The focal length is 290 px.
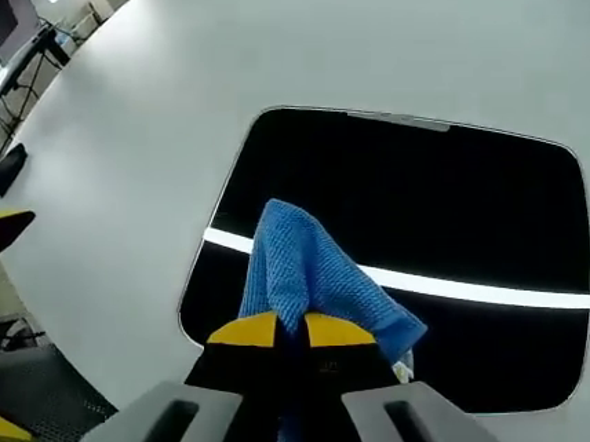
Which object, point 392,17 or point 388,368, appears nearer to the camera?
point 388,368

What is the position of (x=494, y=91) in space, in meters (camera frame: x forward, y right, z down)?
(0.159, 0.147, -0.087)

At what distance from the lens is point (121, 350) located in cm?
15.1

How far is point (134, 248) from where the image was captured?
0.178 meters

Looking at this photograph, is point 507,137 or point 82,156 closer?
point 507,137

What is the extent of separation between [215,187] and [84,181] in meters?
0.158

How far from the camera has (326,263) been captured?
0.115 metres

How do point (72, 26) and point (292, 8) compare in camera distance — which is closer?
point (292, 8)

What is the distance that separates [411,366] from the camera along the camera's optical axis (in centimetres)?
11.3

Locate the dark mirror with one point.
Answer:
(437, 208)

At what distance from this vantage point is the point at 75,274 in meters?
0.184

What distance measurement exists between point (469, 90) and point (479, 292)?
13.9cm

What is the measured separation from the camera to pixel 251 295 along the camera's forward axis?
0.389 feet

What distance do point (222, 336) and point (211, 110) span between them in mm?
183

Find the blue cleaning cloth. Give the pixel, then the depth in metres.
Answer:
(303,277), 0.111 metres

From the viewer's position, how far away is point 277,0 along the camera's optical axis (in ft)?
0.906

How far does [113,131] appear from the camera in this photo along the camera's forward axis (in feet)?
0.799

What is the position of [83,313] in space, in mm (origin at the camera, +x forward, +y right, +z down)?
(168, -155, 76)

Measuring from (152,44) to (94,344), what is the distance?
37.4 centimetres
